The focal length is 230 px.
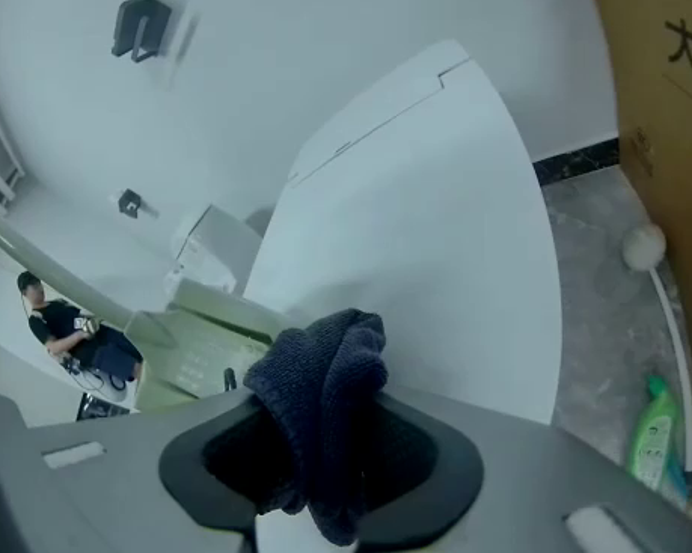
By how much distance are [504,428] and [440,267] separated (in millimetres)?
91

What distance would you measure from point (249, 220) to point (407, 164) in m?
1.05

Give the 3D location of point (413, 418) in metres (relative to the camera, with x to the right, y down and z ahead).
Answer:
(0.023, 0.048, 0.069)

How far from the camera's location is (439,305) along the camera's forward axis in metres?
0.12

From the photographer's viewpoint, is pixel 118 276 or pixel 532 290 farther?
pixel 118 276

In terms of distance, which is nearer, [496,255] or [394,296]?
[496,255]

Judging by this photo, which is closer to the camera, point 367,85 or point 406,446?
point 406,446

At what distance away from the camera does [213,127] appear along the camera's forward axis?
59.8 centimetres

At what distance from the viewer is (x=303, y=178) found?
1.281ft

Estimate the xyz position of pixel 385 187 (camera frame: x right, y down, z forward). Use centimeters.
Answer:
(3.8, -8.3, 20.4)

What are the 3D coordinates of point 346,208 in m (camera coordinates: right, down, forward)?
(0.001, -0.073, 0.237)

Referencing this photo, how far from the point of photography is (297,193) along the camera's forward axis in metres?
0.38

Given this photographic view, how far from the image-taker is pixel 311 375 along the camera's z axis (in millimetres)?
85

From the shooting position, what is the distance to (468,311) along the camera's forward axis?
109mm

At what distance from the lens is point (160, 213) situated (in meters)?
1.17

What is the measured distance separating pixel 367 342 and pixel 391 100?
0.35 m

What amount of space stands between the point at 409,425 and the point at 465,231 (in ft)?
0.36

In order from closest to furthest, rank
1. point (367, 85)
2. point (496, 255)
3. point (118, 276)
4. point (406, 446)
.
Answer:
1. point (406, 446)
2. point (496, 255)
3. point (367, 85)
4. point (118, 276)

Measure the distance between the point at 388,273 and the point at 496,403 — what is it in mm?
101

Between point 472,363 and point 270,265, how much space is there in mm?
284

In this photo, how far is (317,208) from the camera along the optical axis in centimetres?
28.9

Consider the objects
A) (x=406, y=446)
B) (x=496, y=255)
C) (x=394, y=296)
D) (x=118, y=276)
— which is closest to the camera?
(x=406, y=446)

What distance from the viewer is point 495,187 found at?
12.3cm
